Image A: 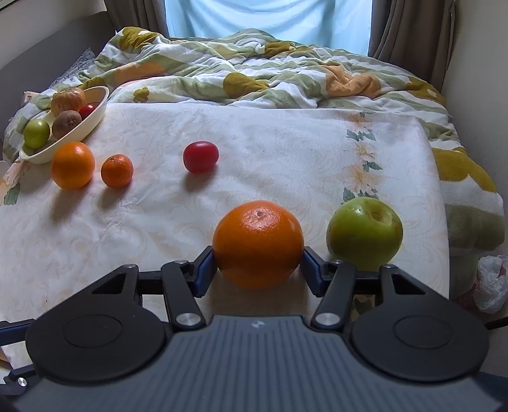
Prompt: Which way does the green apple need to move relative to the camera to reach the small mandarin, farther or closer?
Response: Farther.

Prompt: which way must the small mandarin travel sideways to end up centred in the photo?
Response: Right.

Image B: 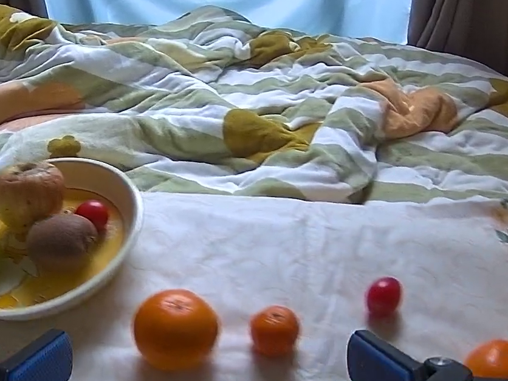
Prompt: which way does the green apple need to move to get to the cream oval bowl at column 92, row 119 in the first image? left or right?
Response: Left.

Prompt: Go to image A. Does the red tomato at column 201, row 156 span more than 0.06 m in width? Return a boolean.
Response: False

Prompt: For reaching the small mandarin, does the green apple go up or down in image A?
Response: Up.

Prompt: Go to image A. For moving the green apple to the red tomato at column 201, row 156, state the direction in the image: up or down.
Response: Up.

